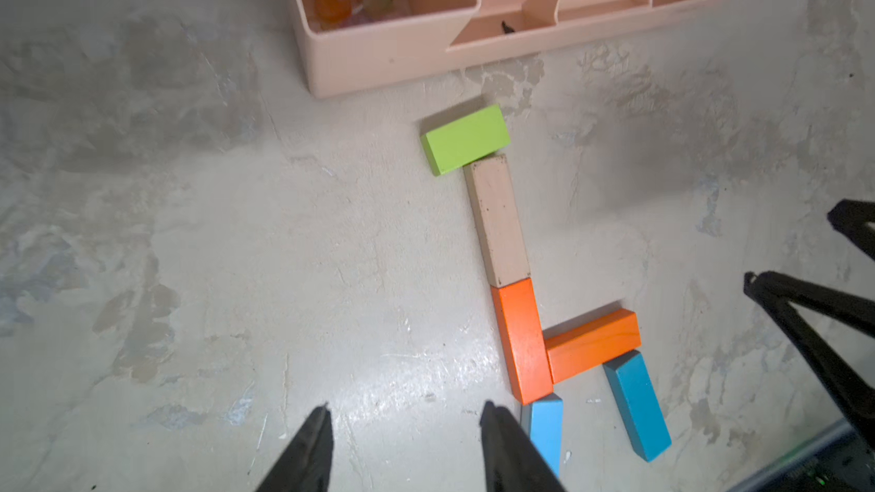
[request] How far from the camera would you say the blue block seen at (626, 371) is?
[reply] 29.7 cm.
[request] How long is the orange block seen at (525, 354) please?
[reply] Probably 9.1 cm.
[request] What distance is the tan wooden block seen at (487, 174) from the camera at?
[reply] It's about 25.6 cm away.
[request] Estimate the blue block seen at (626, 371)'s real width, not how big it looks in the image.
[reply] I'd put it at 3.6 cm.
